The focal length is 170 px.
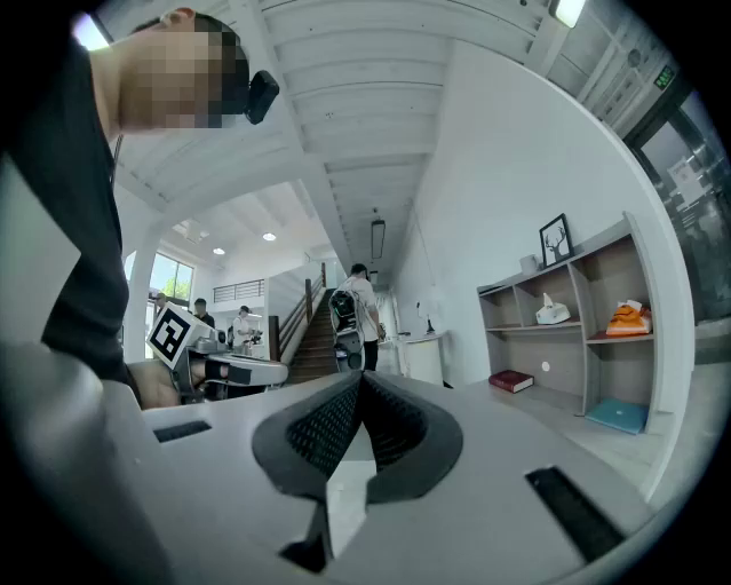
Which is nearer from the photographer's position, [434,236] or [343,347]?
[343,347]

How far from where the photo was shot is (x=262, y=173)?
4.382 ft

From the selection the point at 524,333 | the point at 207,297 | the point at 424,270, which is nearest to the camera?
the point at 524,333

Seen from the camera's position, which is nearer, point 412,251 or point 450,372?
point 450,372

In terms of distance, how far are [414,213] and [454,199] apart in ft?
3.791

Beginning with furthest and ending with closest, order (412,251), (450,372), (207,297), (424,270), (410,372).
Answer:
(207,297)
(412,251)
(424,270)
(450,372)
(410,372)

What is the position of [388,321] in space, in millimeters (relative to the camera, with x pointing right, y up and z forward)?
(680, -853, 5066)

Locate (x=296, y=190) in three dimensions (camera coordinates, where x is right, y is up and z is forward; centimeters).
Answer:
(-146.0, 216.2, 320.8)

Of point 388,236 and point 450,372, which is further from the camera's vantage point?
point 388,236

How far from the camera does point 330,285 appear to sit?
20.731 ft

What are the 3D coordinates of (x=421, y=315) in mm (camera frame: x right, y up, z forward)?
(667, -274, 1992)

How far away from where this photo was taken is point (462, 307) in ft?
4.674

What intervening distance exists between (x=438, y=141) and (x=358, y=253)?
273.5 cm

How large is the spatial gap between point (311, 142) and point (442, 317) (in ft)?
7.347

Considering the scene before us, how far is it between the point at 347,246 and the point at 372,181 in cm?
155.7

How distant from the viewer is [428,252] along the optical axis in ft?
6.845

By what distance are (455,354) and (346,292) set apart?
1301mm

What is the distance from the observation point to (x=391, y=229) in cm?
299.9

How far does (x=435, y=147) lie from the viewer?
1.295 metres

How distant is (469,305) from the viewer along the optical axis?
1307mm

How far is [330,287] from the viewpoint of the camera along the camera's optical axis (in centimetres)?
633.3

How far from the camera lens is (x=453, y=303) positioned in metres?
1.590

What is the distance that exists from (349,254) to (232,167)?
269.2 centimetres
